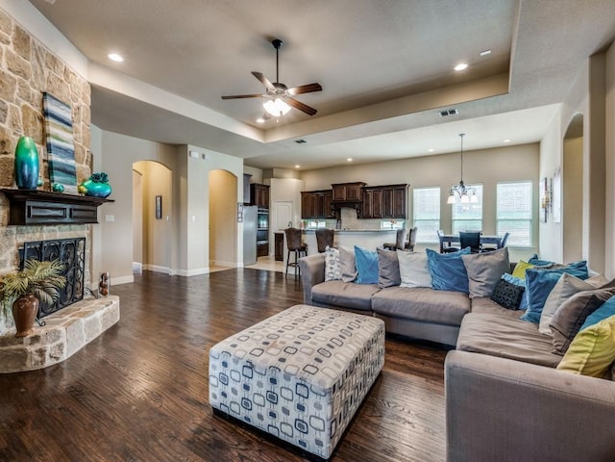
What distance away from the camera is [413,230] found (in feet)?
23.0

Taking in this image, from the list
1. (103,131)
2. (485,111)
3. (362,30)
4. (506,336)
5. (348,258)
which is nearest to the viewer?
(506,336)

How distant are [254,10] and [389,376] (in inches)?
131

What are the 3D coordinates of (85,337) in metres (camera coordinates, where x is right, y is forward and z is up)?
(-2.16, 2.80, -1.03)

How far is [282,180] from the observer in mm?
9883

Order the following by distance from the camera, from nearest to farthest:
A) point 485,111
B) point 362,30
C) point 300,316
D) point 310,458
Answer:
1. point 310,458
2. point 300,316
3. point 362,30
4. point 485,111

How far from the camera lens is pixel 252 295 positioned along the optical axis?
4.71 meters

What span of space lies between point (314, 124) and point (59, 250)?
13.6 feet

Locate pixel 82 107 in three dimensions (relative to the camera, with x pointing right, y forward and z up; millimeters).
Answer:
(-2670, 3424, 1463)

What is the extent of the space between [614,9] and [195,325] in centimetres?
454

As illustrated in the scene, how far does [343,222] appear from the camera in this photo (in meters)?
9.51

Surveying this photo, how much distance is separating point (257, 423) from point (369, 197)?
7861 mm

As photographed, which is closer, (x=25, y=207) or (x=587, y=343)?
(x=587, y=343)

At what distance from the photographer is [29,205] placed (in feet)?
8.36

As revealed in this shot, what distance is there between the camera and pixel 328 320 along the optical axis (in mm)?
2223

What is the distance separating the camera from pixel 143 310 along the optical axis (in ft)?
12.8

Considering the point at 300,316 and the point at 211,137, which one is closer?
the point at 300,316

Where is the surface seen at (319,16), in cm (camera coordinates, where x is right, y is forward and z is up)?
(11, 269, 199)

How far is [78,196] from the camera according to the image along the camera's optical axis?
119 inches

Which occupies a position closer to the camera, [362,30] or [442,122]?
[362,30]

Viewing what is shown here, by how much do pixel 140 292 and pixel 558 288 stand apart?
542 cm

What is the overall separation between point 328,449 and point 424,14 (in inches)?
135

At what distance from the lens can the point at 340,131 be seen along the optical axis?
5.18m
